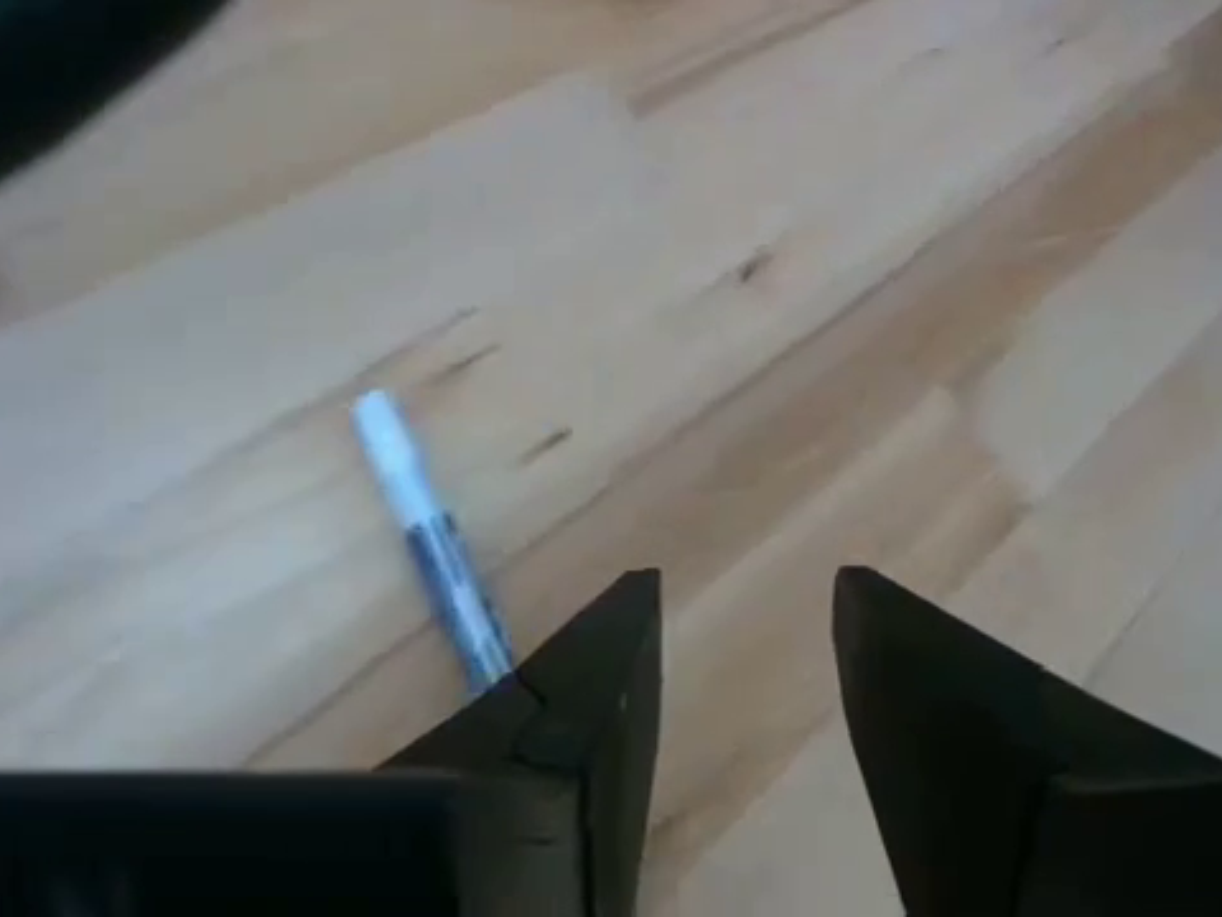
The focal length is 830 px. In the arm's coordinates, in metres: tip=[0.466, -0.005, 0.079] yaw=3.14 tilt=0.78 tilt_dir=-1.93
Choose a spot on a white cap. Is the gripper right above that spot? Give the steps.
White cap: at (390, 454)
Spot straight below the gripper: (601, 681)
Offset right in the picture ≈ -0.050 m
Offset up in the picture ≈ 0.047 m
Picture right, in the arm's axes = (cos(yaw), sin(yaw)) = (cos(3.14), sin(3.14)) = (-1.000, 0.002)
Picture up, in the arm's axes = (-sin(yaw), cos(yaw)) = (-0.002, -1.000)
Move = offset right * picture right + offset up * picture up = -0.050 * (-1.000, 0.002) + 0.047 * (-0.002, -1.000) = (0.050, -0.047) m
Target = tip + move = (0.466, -0.005) + (0.050, -0.047) = (0.516, -0.052) m
Distance to move = sqrt(0.050^2 + (-0.047)^2) = 0.069 m
Lined up (within 0.02 m)? 0.069 >= 0.02, so no
